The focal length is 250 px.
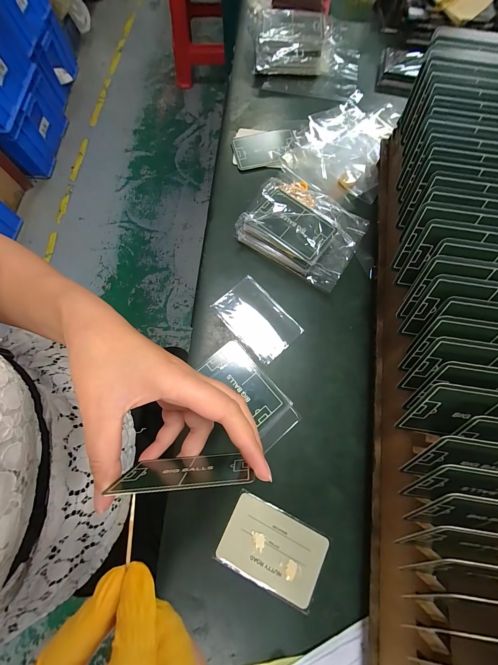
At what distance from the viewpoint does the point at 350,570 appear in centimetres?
21.3

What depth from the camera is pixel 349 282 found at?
281 mm

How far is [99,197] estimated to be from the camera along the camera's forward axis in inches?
48.95

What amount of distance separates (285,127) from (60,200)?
1.33 m

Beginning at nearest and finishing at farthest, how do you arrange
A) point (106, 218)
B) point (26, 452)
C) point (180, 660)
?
point (180, 660)
point (26, 452)
point (106, 218)

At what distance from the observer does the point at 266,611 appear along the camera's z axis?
0.20 m

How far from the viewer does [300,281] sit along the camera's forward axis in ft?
0.92

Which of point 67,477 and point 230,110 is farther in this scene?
point 230,110

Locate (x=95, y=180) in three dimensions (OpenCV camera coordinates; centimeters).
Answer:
(-77.4, -76.4, 126.5)

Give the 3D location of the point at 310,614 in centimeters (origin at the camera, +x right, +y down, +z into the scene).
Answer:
(5.0, 22.8, 20.3)

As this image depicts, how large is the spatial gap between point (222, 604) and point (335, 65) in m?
0.65

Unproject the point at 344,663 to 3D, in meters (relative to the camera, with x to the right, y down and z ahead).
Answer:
(0.074, 0.254, 0.193)

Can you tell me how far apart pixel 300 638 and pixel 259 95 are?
0.61 metres

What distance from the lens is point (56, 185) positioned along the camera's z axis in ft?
4.05

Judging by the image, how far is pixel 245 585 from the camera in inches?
8.13

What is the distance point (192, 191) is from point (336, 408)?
1.33 meters

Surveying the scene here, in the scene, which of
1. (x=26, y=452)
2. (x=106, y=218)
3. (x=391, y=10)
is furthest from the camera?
(x=106, y=218)

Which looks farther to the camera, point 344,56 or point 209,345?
point 344,56

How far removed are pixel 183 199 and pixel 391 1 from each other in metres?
0.99

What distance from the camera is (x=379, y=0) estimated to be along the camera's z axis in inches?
16.76

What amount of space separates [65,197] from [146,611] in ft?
5.24

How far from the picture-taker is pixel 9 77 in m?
1.00

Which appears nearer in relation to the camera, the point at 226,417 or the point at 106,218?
the point at 226,417
